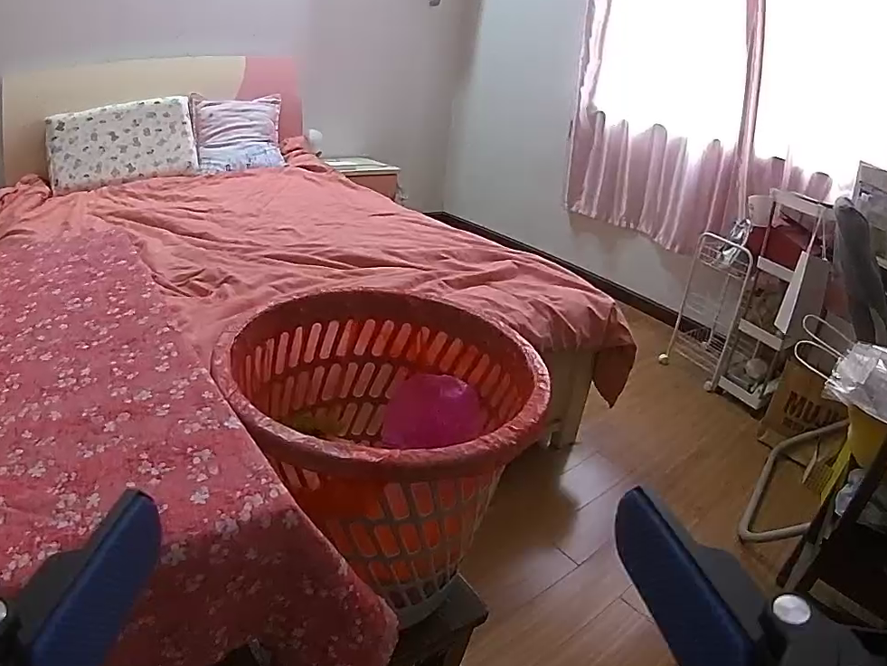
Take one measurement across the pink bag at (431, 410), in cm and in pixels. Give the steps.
True size ≈ 10.2 cm
Edge pixels: (384, 410), (486, 410)
Size in pixels = 486 - 384 = 102 px
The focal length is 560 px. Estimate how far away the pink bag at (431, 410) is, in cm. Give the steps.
Distance = focal length × true size / size in pixels = 560 × 10.2 / 102 = 56.0 cm
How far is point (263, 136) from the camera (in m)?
2.460
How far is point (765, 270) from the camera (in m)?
1.596
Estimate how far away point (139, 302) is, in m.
0.481
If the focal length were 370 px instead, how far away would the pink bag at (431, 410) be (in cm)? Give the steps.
Distance = focal length × true size / size in pixels = 370 × 10.2 / 102 = 37.0 cm
